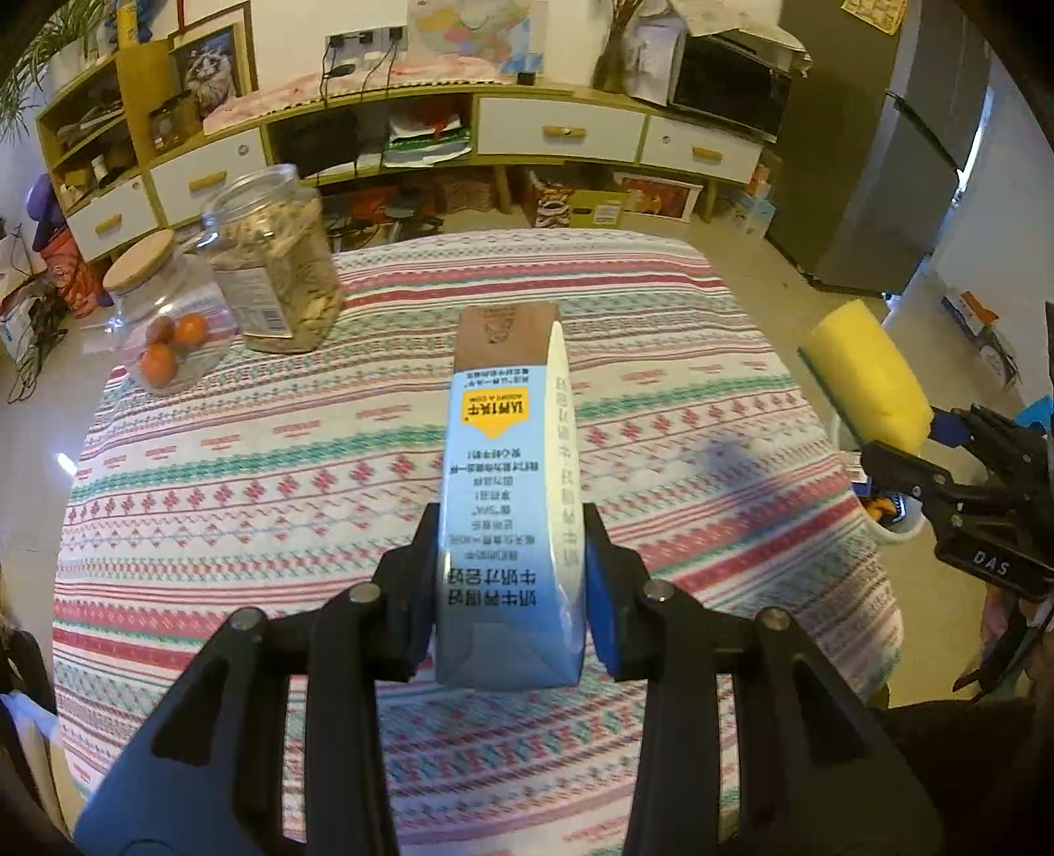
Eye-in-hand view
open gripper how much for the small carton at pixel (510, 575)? My estimate is 0.035 meters.
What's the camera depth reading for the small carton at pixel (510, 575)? Estimated at 0.091 meters.
